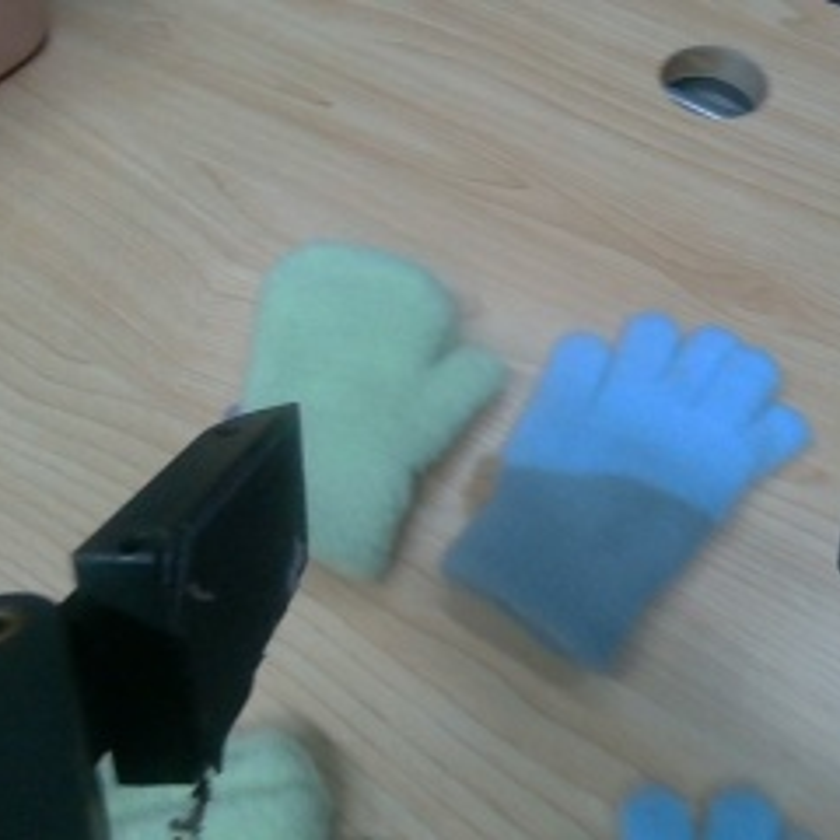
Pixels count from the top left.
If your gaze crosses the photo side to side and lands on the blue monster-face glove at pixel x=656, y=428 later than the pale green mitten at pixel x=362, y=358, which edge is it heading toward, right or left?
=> Right
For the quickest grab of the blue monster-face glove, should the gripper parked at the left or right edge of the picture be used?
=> Right
